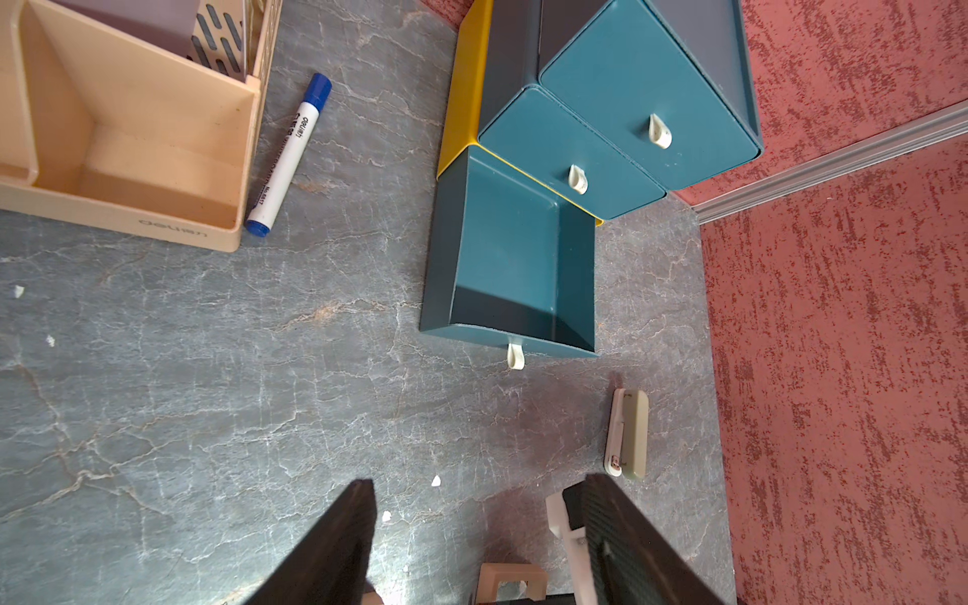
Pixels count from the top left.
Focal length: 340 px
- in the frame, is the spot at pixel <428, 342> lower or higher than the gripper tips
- In the frame, the spot at pixel <428, 342> appears higher than the gripper tips.
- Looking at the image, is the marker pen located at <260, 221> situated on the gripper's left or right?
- Left, judging by the image.
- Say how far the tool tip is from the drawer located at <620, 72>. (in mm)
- Something like 250 millimetres.
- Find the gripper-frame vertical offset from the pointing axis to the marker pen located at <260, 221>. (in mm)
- Go 24 millimetres up.
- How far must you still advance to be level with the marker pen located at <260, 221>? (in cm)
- 18.2 centimetres along the approach axis.
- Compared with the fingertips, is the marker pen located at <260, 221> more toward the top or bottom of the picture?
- The marker pen located at <260, 221> is closer to the top edge than the fingertips.
